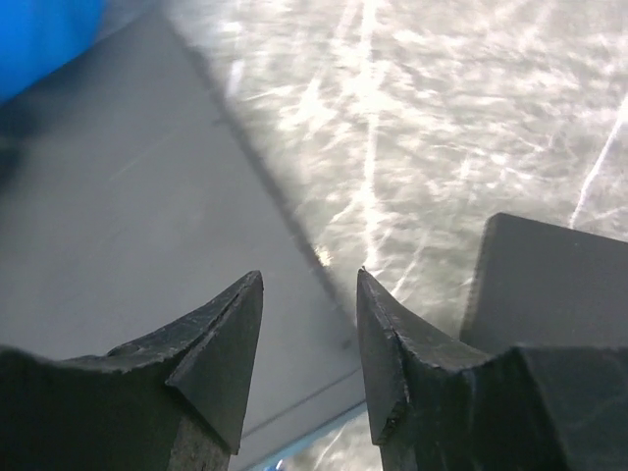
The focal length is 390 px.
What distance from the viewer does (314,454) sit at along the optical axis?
0.244 meters

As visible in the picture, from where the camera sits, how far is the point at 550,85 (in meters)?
0.260

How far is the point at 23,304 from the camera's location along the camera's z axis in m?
0.239

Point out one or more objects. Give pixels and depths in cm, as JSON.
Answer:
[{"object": "switch", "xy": [118, 226], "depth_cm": 23.9}]

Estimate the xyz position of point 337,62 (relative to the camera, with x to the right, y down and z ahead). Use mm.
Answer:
(12, -126, 283)

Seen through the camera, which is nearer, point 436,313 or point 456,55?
point 436,313

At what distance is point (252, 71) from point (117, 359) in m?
0.269

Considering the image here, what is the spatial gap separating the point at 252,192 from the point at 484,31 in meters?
0.201

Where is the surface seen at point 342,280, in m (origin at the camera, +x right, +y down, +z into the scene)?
(0.014, 0.031, 0.259)

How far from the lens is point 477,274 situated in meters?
0.241

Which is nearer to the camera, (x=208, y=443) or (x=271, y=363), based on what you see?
(x=208, y=443)

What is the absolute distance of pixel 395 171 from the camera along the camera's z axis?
0.265m

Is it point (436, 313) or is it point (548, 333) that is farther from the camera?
point (436, 313)

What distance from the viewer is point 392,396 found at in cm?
7.3

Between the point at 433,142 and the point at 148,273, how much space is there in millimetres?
203

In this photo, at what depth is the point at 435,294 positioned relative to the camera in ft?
0.819

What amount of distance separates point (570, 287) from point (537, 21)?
0.187 metres

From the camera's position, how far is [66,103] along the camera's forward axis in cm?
25.7
